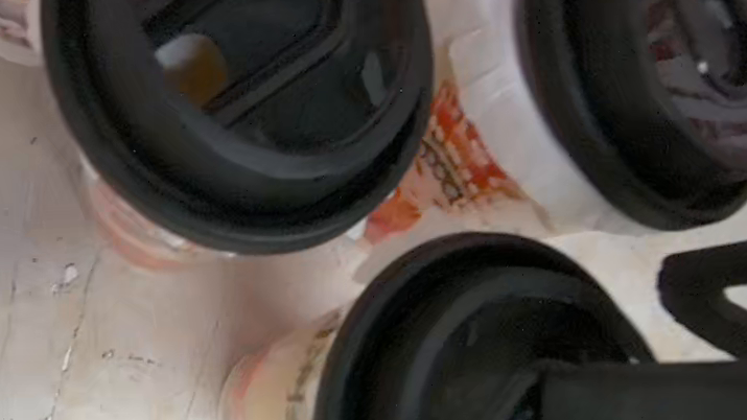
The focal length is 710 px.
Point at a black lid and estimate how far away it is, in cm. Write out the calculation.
Pixel: (234, 8)
Edge pixels: (42, 38), (429, 38)
Size in pixels = 429 − 42 = 387 px
True size ≈ 8.0 cm
Distance from the camera = focal length × true size ÷ size in pixels = 710 × 8.0 ÷ 387 = 14.7 cm
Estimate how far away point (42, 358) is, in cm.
28.6
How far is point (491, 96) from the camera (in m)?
0.178
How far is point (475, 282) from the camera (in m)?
0.147
